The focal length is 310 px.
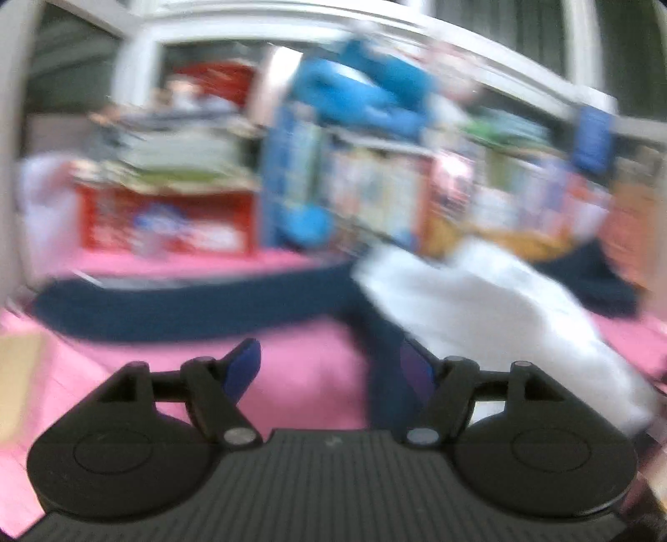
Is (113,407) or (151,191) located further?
(151,191)

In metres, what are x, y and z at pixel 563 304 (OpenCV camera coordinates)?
(0.377, 0.056, 0.404)

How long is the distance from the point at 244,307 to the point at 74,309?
227 millimetres

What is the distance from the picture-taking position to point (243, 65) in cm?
44.7

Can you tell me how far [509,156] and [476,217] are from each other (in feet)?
0.67

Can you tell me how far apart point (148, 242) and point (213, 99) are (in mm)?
272

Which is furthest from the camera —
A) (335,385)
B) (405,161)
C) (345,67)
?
(405,161)

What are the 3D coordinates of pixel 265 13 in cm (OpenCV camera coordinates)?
(-16.1, -61.4, 54.0)

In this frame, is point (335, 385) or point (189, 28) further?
point (189, 28)

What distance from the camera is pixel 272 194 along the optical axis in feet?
1.75

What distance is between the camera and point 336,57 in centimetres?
52.0

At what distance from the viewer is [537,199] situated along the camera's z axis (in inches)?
25.59

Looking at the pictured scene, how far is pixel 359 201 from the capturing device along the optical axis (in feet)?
2.00

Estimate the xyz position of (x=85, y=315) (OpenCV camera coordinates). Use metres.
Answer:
(-0.297, 0.055, 0.281)

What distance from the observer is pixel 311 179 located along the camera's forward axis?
1.800 ft

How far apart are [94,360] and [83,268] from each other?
0.889ft

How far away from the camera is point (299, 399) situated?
0.828 ft

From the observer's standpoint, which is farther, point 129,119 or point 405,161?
point 405,161

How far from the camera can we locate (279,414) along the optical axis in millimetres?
233

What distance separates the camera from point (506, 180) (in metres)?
0.67

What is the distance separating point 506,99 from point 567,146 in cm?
28.4

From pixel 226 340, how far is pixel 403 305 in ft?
0.76

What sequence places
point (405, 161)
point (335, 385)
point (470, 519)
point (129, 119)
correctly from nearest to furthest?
point (470, 519) → point (335, 385) → point (129, 119) → point (405, 161)
